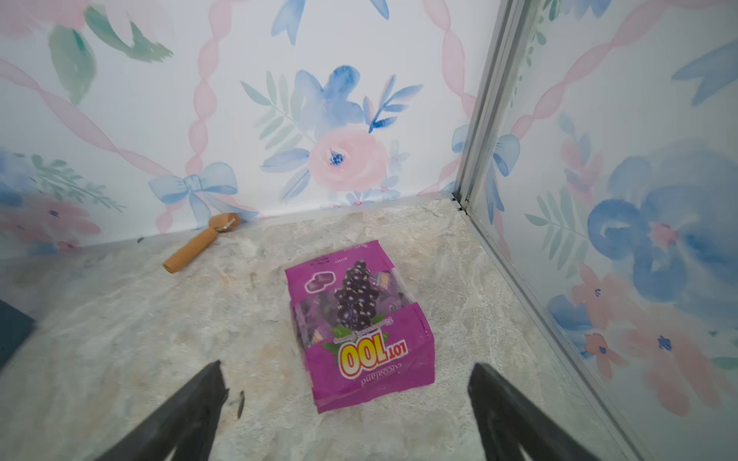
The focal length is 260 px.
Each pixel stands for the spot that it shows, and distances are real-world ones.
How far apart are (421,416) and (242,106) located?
1.462ft

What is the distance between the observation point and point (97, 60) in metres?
0.33

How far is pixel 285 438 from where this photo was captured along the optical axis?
0.862 ft

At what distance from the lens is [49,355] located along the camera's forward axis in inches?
13.18

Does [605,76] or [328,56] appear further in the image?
[328,56]

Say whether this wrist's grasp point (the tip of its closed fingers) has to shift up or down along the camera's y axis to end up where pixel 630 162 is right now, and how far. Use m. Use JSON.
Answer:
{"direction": "up", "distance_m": 0.113}

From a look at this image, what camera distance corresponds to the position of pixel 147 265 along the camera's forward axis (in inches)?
17.05

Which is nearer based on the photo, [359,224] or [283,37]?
[283,37]

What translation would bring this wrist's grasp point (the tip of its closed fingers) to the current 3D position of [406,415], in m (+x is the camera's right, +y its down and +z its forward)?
(0.056, 0.131, 0.177)

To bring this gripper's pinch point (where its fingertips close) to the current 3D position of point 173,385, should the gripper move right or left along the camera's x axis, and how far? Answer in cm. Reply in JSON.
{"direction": "left", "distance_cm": 21.0}

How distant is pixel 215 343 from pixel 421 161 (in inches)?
17.10

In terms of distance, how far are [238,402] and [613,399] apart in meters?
0.42

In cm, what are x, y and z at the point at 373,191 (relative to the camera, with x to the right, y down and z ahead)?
(4.2, -7.4, 51.9)

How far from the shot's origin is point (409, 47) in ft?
1.24

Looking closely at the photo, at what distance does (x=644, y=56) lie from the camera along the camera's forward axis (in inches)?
9.24

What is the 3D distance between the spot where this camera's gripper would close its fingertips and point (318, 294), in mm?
212

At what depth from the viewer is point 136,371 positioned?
0.32 metres

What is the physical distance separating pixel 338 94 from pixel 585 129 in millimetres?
319

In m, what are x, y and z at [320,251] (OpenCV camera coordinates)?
(-0.054, 0.033, 0.434)

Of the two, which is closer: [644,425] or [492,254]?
[644,425]

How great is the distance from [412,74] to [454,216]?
238 millimetres

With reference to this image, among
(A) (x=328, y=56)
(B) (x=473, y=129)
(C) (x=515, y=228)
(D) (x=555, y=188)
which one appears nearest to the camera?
(D) (x=555, y=188)

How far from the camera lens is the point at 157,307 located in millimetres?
376

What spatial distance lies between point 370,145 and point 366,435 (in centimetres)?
39.0

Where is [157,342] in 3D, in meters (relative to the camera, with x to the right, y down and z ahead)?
(-0.257, 0.137, 0.341)

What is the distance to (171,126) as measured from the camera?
1.284 ft

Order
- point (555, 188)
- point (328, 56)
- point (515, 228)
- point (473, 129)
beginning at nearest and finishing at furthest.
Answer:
point (555, 188) → point (328, 56) → point (515, 228) → point (473, 129)
